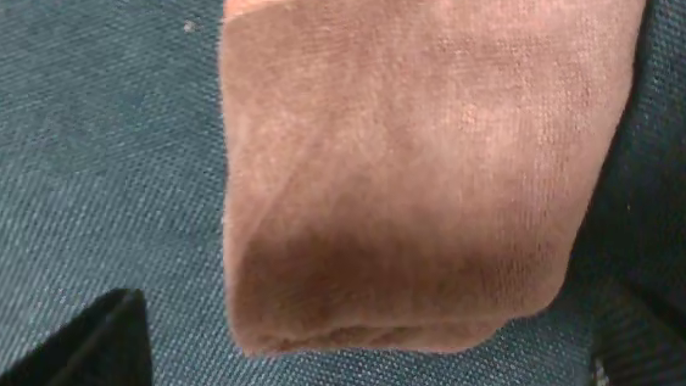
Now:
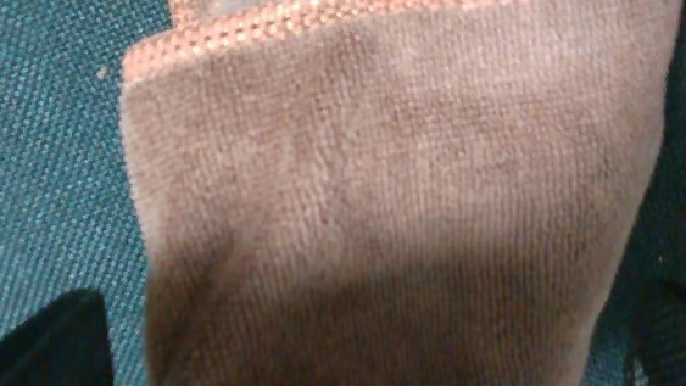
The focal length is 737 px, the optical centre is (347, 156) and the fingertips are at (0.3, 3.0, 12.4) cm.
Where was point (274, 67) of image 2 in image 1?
[345, 6]
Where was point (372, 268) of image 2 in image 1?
[406, 165]
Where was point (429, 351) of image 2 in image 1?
[444, 238]
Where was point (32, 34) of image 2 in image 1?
out of view
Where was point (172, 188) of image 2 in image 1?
[260, 92]
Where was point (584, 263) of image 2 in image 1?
[567, 174]
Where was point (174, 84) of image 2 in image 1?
[267, 16]
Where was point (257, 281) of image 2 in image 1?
[322, 163]
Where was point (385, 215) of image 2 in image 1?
[419, 123]
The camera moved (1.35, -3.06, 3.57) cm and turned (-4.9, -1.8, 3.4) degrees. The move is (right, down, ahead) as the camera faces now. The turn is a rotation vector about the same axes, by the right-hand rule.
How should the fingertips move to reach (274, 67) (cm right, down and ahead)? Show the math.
Same point in image 1: (345, 6)
Lens distortion: small
Without the rotation = (345, 6) rotated by (4.9, 1.8, -3.4) degrees = (357, -61)
Parallax in y = -61 − 67 = -128 px
Pixels from centre = -61 − 156 = -217 px
Depth = (focal length × move down − pixels from centre × move ahead) / parallax = (737 × (-3.06) − (-217) × 3.57) / (-128) = (-2255.22 − (-774.69)) / (-128) = -1480.53 / (-128) = 11.6 cm
Right of the camera = (x − centre x) × depth / focal length = (274 − 347) × 11.6 / 737 = -1.1 cm
Down from the camera = (y − centre y) × depth / focal length = (67 − 156) × 11.6 / 737 = -1.4 cm
From the fingertips = (right, down, depth) − fingertips = (-1.1, -1.4, 11.6) − (0.3, 3.0, 12.4) = (-1.4, -4.4, -0.8) cm
Between the fingers? no
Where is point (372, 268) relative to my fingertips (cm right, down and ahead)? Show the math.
Same point in image 1: (406, 165)
Lens distortion: small
Without the rotation = (406, 165) rotated by (4.9, 1.8, -3.4) degrees = (428, 98)
Parallax in y = 98 − 268 = -170 px
Pixels from centre = 98 − 156 = -58 px
Depth = (focal length × move down − pixels from centre × move ahead) / parallax = (737 × (-3.06) − (-58) × 3.57) / (-170) = (-2255.22 − (-207.06)) / (-170) = -2048.16 / (-170) = 12.0 cm
Right of the camera = (x − centre x) × depth / focal length = (372 − 347) × 12.0 / 737 = 0.4 cm
Down from the camera = (y − centre y) × depth / focal length = (268 − 156) × 12.0 / 737 = 1.8 cm
From the fingertips = (right, down, depth) − fingertips = (0.4, 1.8, 12.0) − (0.3, 3.0, 12.4) = (0.1, -1.2, -0.4) cm
Between the fingers? maybe
